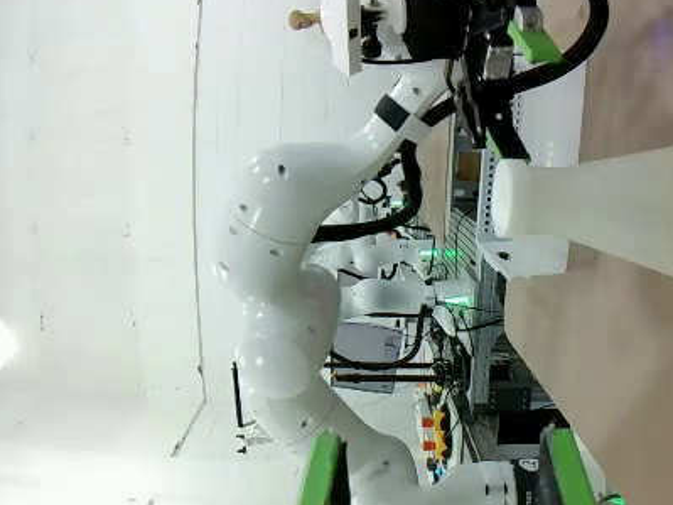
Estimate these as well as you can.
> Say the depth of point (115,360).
429 cm
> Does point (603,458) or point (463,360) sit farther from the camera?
point (463,360)
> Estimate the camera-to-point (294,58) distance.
391 cm
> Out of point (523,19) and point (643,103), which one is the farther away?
point (643,103)
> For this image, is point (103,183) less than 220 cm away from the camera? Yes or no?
no
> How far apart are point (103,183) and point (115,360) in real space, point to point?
129 cm
